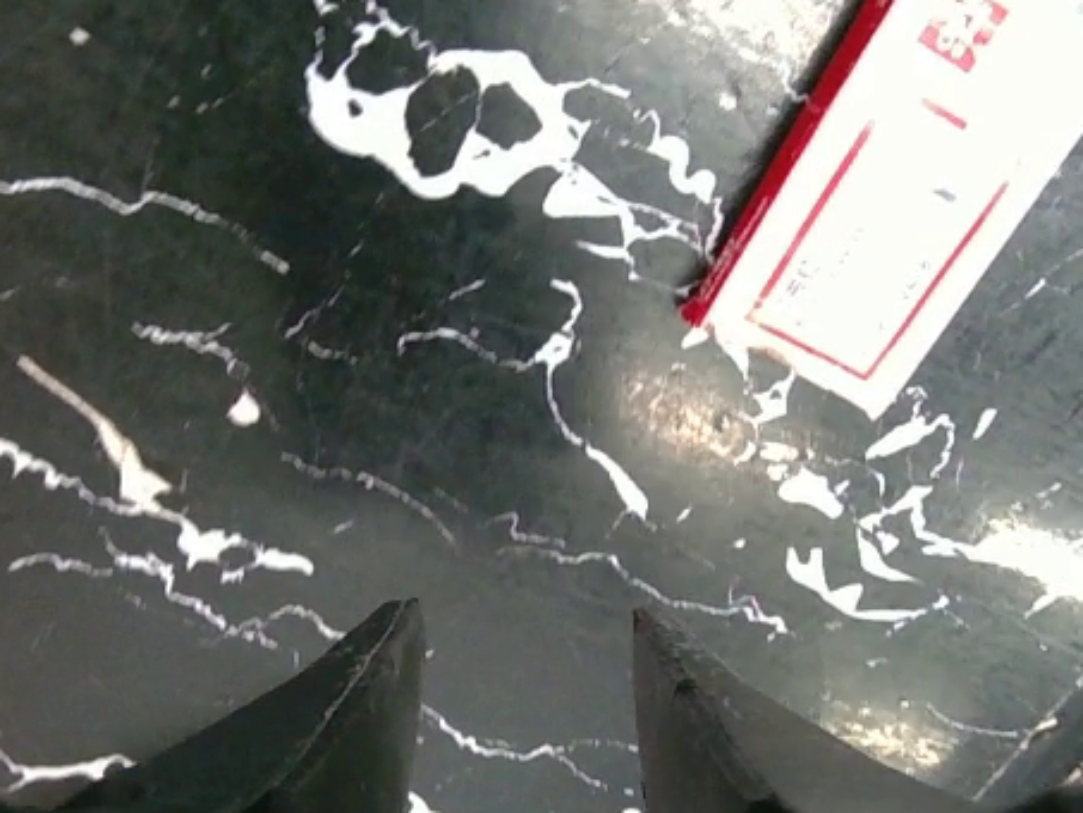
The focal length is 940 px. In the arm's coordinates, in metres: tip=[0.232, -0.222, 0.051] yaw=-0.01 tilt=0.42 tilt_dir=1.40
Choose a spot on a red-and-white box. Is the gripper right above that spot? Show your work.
Red-and-white box: at (981, 56)
Where the gripper would land: (513, 516)
Error right in the picture ≈ 0.070 m
Error up in the picture ≈ 0.084 m
Picture right, in the arm's axes = (cos(yaw), sin(yaw)) = (cos(-0.01), sin(-0.01)) = (1.000, -0.010)
Picture up, in the arm's axes = (-sin(yaw), cos(yaw)) = (0.010, 1.000)
Move = error right × picture right + error up × picture up = 0.070 × (1.000, -0.010) + 0.084 × (0.010, 1.000) = (0.071, 0.083) m
Target = tip + move = (0.232, -0.222) + (0.071, 0.083) = (0.303, -0.139) m
Distance to move = √(0.071² + 0.083²) = 0.109 m
Lined up (within 0.02 m)? 0.109 ≥ 0.02, so no
